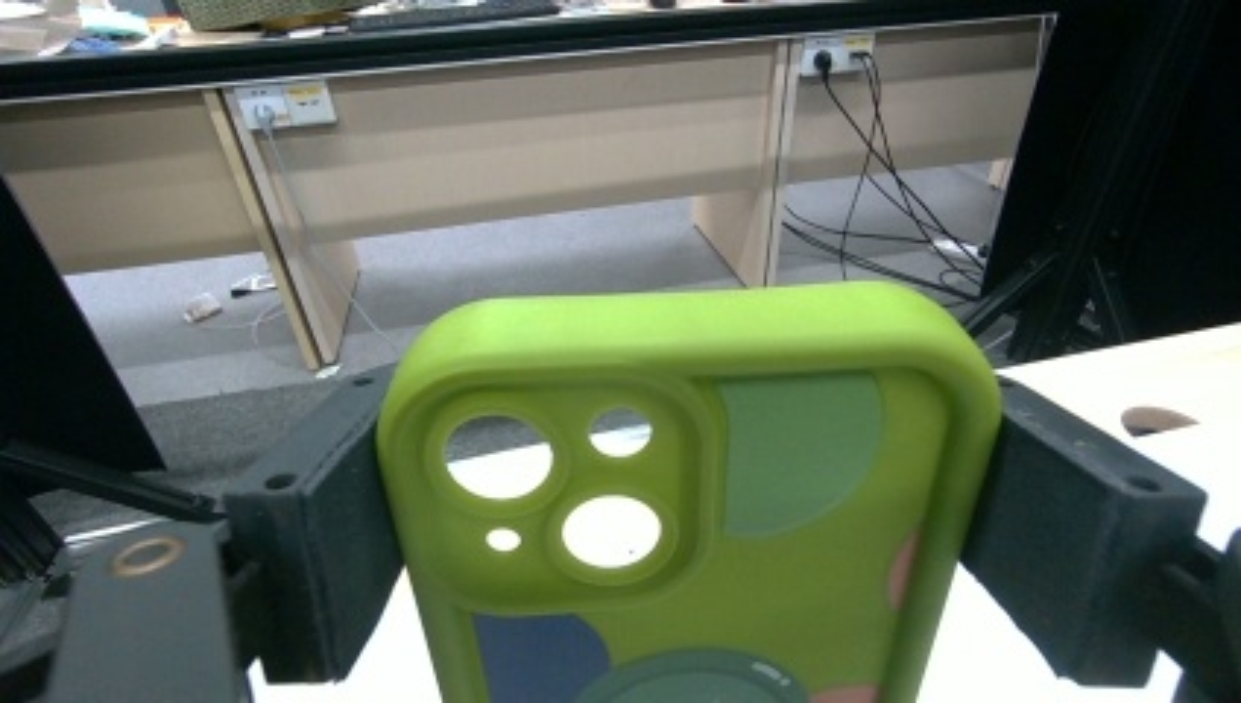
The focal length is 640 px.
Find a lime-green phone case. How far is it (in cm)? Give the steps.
Location: (712, 563)
Edge pixels: (387, 493), (973, 493)
Size in pixels = 973 - 387 = 586 px
Actual size: about 7.4 cm
Depth = focal length * actual size / size in pixels = 640 * 7.4 / 586 = 8.1 cm
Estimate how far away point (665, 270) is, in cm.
203.4
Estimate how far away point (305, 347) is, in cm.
155.2
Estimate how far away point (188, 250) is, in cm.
134.5
